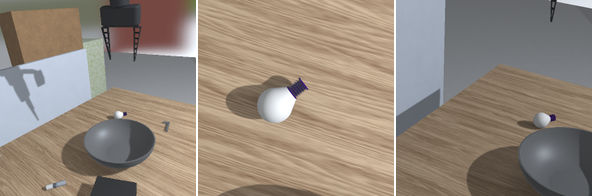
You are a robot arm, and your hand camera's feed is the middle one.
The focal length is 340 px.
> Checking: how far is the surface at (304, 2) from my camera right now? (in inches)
12.3
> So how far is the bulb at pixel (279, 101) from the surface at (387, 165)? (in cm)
12.0
